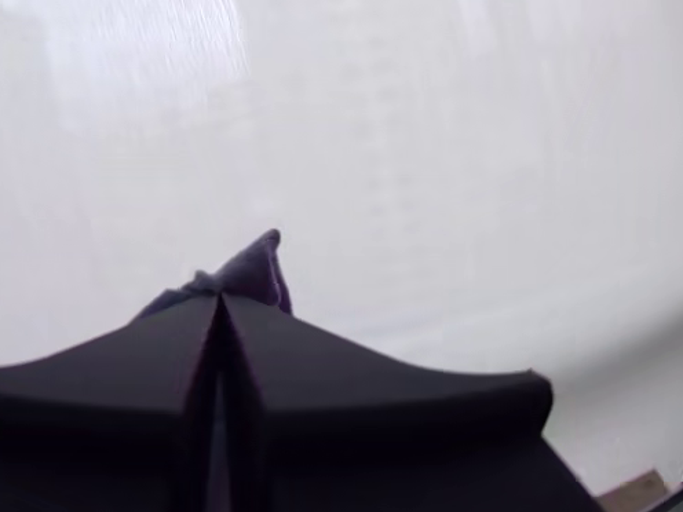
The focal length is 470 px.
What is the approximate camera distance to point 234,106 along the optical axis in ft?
1.150

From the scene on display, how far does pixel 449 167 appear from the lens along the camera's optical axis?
1.282ft

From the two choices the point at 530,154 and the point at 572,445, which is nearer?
the point at 530,154

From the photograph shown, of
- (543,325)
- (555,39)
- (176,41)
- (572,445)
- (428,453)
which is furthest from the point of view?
(572,445)

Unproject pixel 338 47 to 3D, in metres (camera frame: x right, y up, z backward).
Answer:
(0.002, 0.161, -0.345)

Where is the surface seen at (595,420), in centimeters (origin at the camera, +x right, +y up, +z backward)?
(34.7, -22.5, -53.7)

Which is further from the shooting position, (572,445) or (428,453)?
(572,445)

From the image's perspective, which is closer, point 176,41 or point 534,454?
point 534,454

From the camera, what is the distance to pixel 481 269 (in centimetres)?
42.9

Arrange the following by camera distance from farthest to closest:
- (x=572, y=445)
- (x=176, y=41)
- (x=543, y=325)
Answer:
(x=572, y=445) > (x=543, y=325) > (x=176, y=41)

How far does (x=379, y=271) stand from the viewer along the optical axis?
0.416 m

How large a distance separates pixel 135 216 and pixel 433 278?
26.7cm

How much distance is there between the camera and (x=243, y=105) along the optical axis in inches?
13.83

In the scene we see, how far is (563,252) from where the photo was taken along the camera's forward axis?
1.436ft

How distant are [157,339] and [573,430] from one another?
2.026 ft

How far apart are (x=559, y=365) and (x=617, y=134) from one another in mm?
249

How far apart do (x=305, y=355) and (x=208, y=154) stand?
331 mm

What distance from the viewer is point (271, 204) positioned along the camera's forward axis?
38.2 centimetres

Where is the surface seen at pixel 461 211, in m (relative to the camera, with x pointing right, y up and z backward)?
(0.107, 0.036, -0.406)

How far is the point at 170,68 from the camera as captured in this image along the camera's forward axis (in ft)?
1.092

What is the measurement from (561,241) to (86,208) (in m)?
0.444

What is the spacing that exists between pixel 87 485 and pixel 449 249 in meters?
0.401

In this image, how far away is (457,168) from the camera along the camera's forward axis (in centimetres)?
39.2
